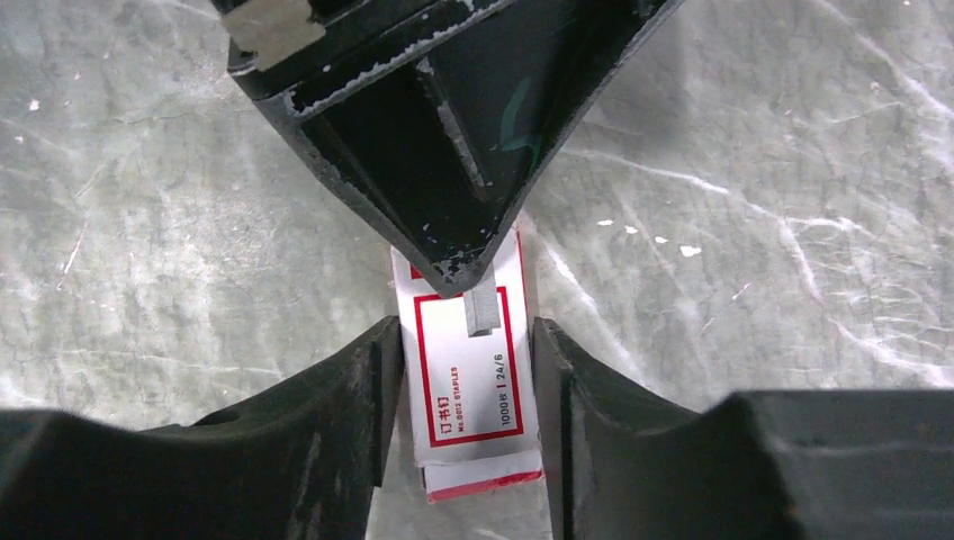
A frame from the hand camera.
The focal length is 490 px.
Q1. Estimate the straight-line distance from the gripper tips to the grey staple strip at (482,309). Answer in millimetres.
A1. Around 12 mm, I'd say.

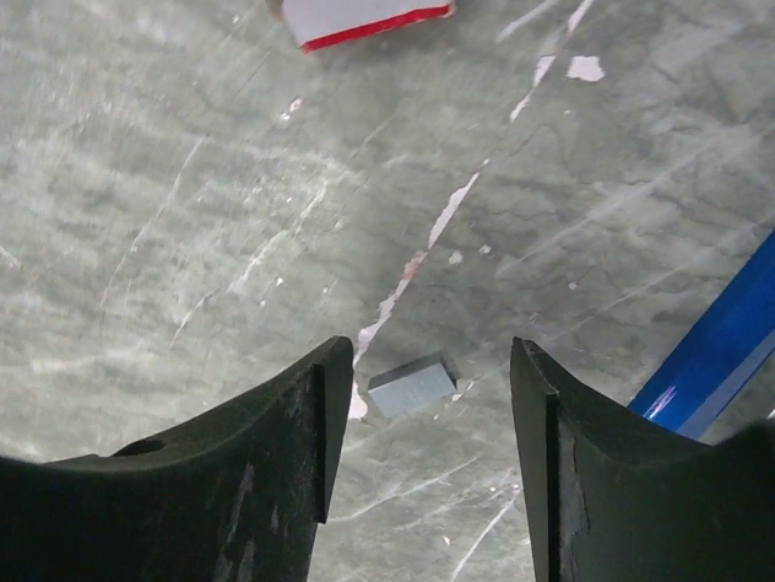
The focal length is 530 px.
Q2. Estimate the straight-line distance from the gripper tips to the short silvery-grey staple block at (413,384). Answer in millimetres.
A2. Around 28 mm, I'd say.

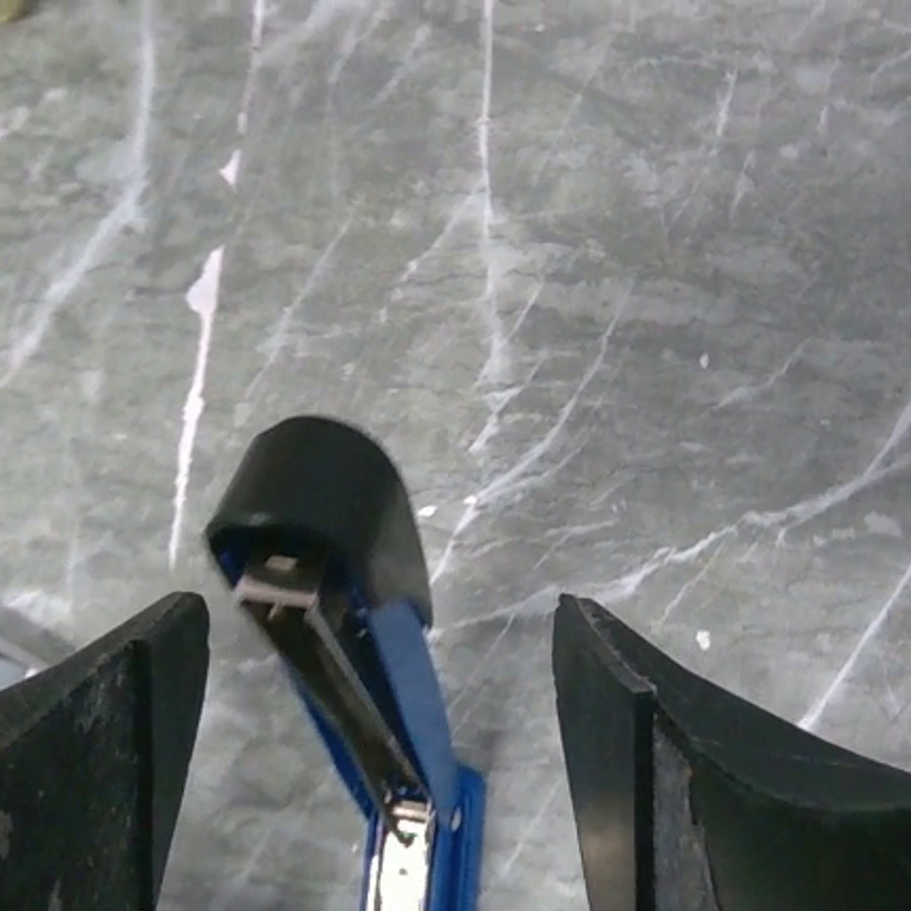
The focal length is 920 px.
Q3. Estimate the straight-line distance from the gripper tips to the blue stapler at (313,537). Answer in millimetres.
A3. Around 21 mm, I'd say.

